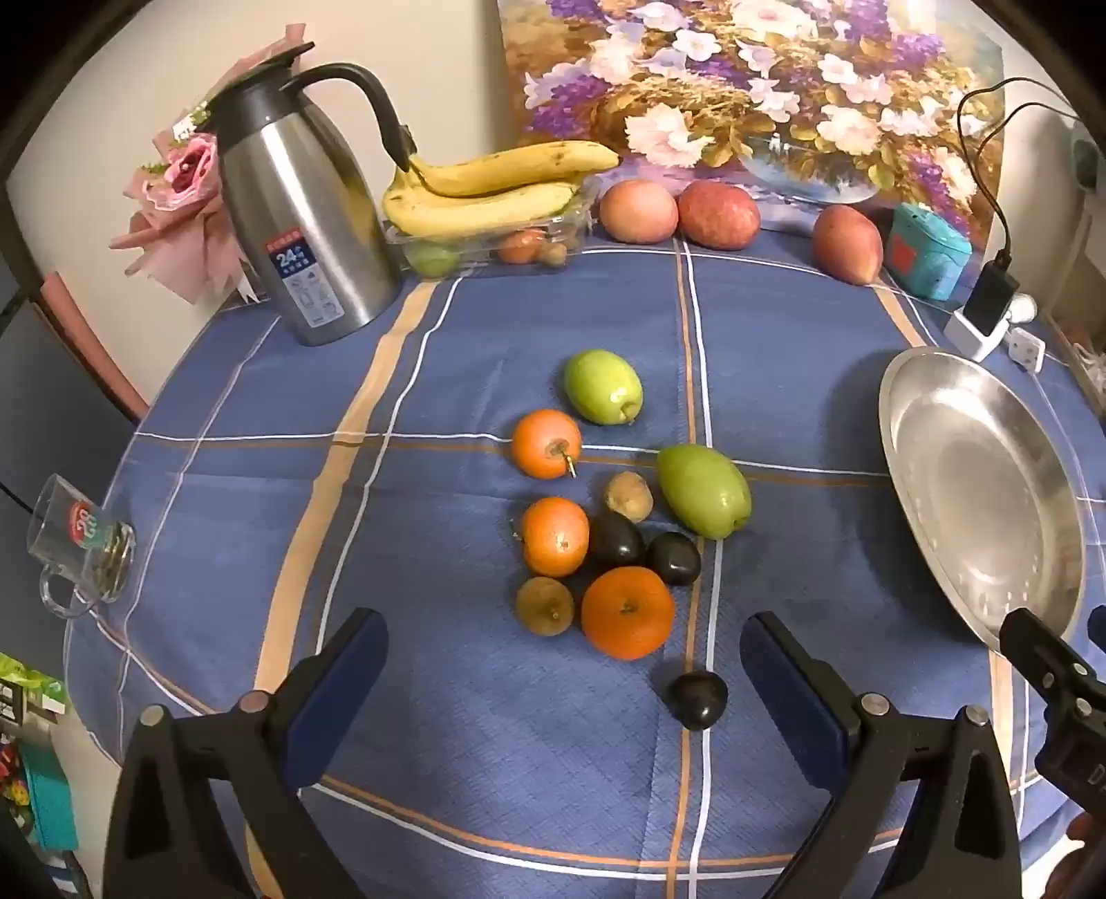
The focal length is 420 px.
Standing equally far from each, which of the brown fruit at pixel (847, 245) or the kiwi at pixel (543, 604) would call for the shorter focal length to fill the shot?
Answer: the brown fruit
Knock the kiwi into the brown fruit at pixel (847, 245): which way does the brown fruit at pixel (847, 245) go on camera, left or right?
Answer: right
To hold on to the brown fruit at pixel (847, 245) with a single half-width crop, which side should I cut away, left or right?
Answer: left
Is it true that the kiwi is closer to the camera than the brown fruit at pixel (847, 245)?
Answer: yes
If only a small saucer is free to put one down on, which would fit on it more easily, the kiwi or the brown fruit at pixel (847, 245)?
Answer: the kiwi
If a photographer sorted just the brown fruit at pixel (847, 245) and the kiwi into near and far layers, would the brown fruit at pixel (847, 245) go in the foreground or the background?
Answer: the background
